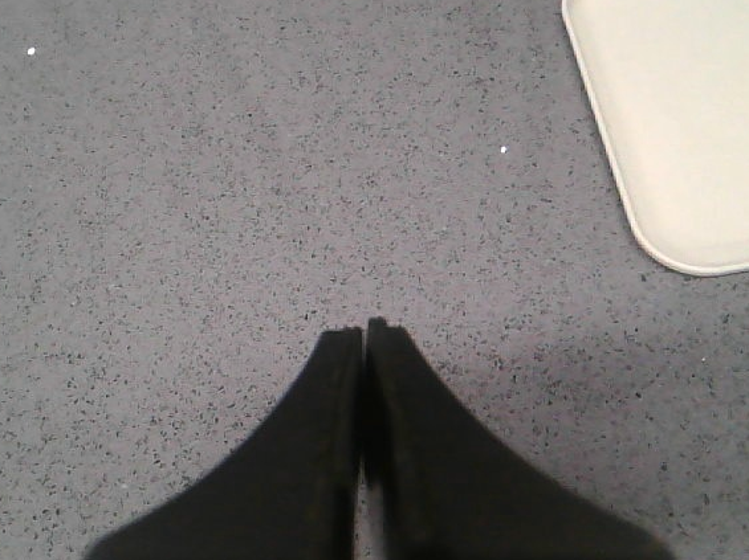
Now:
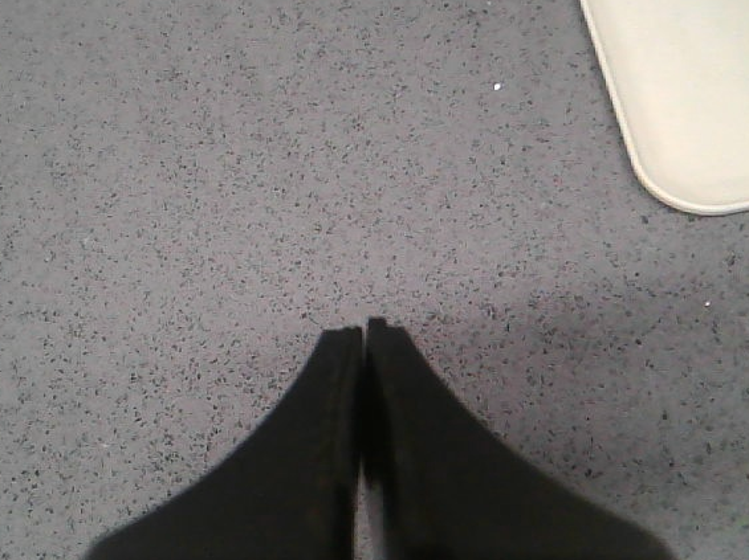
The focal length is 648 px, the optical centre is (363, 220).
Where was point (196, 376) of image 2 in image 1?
[214, 420]
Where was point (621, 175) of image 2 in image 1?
[620, 235]
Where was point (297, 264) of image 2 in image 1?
[313, 313]
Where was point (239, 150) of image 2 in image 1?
[259, 203]
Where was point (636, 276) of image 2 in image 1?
[636, 331]
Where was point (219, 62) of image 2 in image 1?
[241, 120]
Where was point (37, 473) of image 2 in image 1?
[58, 512]
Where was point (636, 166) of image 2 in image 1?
[634, 227]
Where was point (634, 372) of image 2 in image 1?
[634, 424]
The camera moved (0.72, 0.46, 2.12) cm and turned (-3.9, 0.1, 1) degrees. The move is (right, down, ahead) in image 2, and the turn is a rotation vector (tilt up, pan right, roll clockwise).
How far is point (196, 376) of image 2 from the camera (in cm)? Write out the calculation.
Same point in image 1: (214, 420)
Lens distortion: small
Without the rotation = (214, 420) rotated by (3.9, -0.1, -1) degrees = (219, 375)
Disparity in x = 219 − 196 = 23 px
Pixels from centre = 219 − 363 = -144 px
Depth = (focal length × move right − pixels from centre × move ahead) / disparity = (648 × 0.72 − (-144) × 2.12) / 23 = (466.56 − (-305.28)) / 23 = 771.84 / 23 = 33.6 cm
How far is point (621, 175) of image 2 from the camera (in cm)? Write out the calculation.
Same point in image 1: (620, 235)
Lens distortion: small
Without the rotation = (620, 235) rotated by (3.9, -0.1, -1) degrees = (619, 186)
Disparity in y = 186 − 175 = 11 px
Pixels from centre = 186 − 220 = -34 px
Depth = (focal length × move down − pixels from centre × move ahead) / disparity = (648 × 0.46 − (-34) × 2.12) / 11 = (298.08 − (-72.08)) / 11 = 370.16 / 11 = 33.7 cm
